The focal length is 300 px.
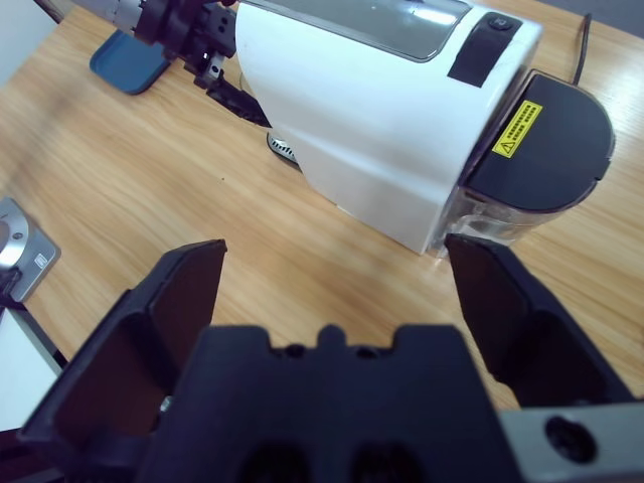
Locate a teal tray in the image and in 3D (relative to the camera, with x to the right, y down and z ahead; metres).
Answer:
[126, 50], at (-0.382, -0.385, 0.549)

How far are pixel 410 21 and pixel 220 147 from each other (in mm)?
350

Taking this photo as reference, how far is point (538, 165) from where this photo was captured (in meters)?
0.19

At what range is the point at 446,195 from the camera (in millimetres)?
211

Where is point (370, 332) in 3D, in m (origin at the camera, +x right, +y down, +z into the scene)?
(0.047, 0.088, 0.343)

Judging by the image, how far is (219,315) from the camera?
15.02 inches

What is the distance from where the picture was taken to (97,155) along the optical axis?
493 mm

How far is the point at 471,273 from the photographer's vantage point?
4.05 inches

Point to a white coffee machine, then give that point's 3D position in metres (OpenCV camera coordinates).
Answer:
(373, 110), at (0.028, -0.094, 0.192)

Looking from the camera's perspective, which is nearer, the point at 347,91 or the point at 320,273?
the point at 347,91

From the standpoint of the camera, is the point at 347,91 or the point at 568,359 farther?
the point at 347,91

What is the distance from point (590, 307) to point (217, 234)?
0.45 meters

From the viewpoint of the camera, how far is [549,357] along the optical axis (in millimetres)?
72

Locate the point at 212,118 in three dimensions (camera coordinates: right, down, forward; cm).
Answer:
(-18.4, -21.7, 46.9)

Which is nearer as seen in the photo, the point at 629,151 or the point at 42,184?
the point at 629,151

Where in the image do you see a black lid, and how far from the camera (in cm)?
[549,140], 19.3 cm

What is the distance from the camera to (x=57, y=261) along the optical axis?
451mm

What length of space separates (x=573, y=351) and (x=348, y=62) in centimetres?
18.9

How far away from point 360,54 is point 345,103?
0.03m

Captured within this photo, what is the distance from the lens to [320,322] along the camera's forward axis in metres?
0.36
